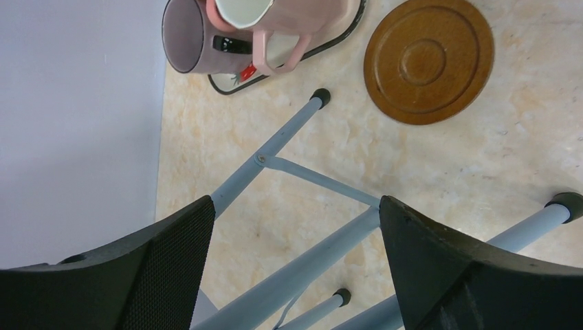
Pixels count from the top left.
required lateral move for the handle @ 262,34: left
tool tip to the handle @ 262,34 along axis (mm): 162
fingertips → the pale pink cup @ 296,17 (mm): 178
